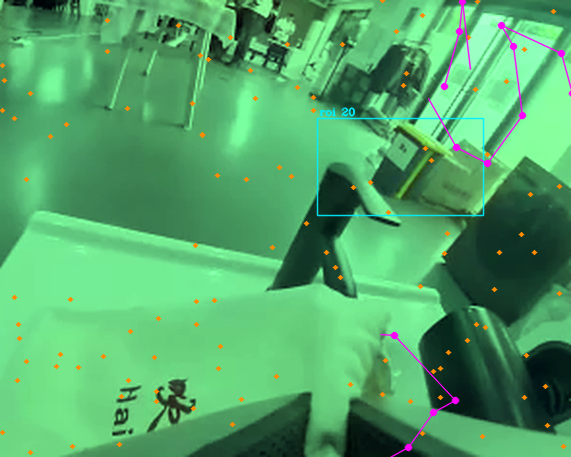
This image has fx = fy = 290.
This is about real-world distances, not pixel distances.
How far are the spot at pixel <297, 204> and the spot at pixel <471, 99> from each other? They're about 291 centimetres apart.
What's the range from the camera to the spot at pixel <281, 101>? That's 338 centimetres.
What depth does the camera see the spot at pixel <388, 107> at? The spot at pixel <388, 107> sits about 429 centimetres away.
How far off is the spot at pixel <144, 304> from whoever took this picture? 27 centimetres, roughly.
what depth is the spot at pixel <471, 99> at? About 295 centimetres from the camera.
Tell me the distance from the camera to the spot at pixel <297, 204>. Roughly 157 centimetres from the viewpoint.
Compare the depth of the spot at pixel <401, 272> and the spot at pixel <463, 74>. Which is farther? The more distant is the spot at pixel <463, 74>.
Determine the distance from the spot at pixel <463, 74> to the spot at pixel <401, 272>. I get 323 centimetres.
